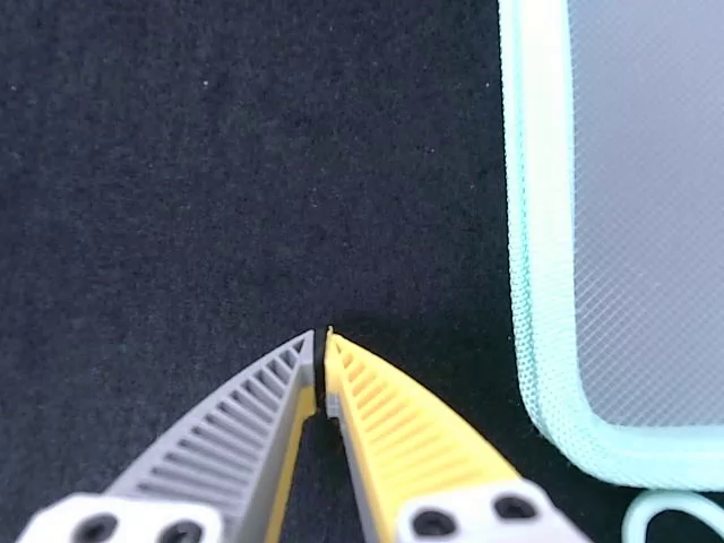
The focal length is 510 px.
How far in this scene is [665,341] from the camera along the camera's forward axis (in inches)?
6.08

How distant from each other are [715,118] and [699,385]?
0.275 feet

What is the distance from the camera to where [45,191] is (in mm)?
170

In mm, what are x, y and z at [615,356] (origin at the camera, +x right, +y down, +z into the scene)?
(76, 26, 154)

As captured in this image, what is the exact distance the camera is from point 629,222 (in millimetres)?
159

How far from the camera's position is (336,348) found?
13.2 centimetres

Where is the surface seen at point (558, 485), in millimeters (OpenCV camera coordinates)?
(59, 65, 154)

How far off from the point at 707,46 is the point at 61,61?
0.706ft

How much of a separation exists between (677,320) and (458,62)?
0.11 meters

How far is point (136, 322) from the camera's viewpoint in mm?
164

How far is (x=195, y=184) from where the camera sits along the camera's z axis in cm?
16.8

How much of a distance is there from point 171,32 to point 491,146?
4.52 inches

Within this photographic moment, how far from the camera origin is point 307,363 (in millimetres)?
127

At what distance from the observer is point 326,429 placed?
160mm

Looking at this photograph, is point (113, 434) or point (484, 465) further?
point (113, 434)

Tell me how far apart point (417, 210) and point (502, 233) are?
0.03m

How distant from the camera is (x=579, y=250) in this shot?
0.522 ft

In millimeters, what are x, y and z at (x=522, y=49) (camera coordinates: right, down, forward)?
(47, -65, 151)

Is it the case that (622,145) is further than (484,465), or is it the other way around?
(622,145)

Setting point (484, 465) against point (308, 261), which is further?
point (308, 261)
